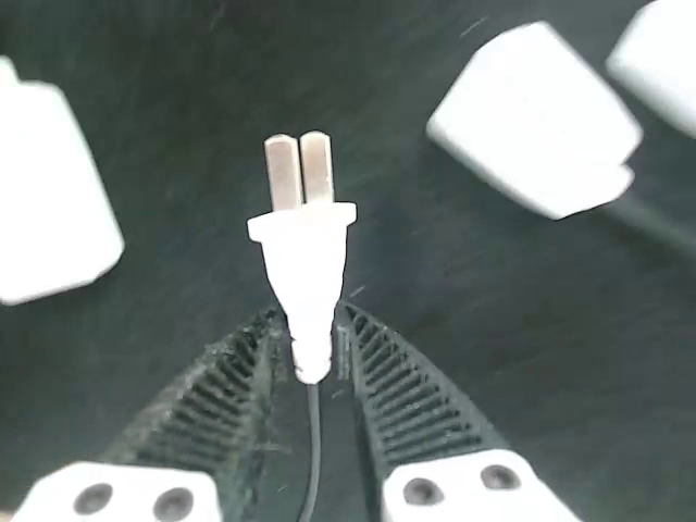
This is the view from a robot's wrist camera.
### How far does the camera sit from the point at <85, 44>?
Maybe 13.4 cm.

### The two-prong plug near <306, 245> — depth?
Somewhere near 10.4 cm.

### What is the distance between the camera and the point at <184, 65>?
Roughly 13.8 cm from the viewpoint.

